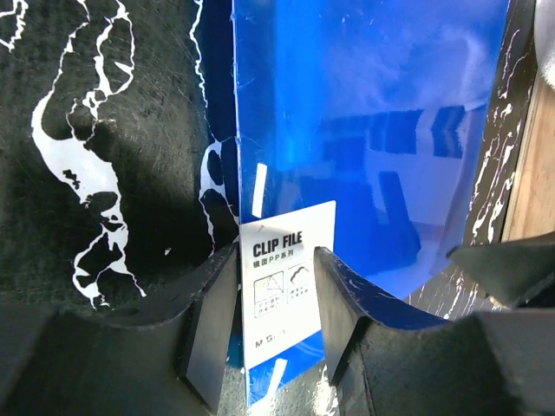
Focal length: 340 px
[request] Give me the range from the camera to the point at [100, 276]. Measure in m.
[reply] About 0.120 m
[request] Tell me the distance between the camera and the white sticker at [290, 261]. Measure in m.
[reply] About 0.169 m
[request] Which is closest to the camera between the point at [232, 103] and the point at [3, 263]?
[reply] The point at [3, 263]
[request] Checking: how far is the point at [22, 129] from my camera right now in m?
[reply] About 0.095 m
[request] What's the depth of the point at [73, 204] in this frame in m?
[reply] About 0.108 m
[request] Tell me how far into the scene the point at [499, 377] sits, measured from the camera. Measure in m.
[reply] About 0.034 m
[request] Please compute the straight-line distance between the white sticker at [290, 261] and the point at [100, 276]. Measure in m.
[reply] About 0.085 m
